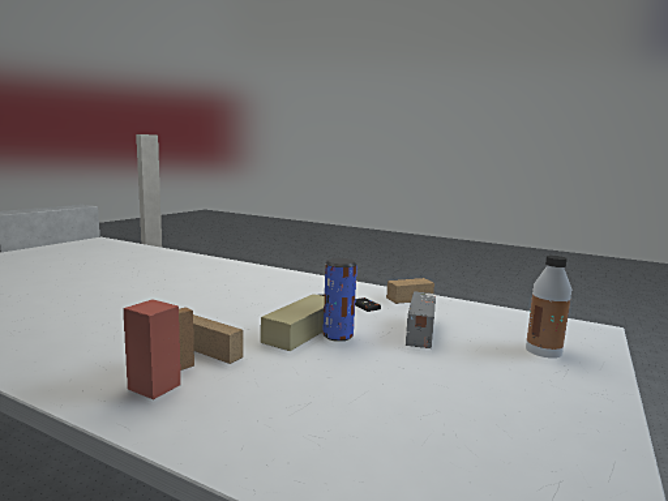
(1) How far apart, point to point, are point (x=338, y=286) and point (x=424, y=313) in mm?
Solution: 150
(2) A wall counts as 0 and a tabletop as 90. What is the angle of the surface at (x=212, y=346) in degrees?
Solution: 0
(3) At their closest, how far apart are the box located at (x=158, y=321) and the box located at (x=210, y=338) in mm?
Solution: 84
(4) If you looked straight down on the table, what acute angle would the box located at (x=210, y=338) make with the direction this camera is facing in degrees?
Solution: 58
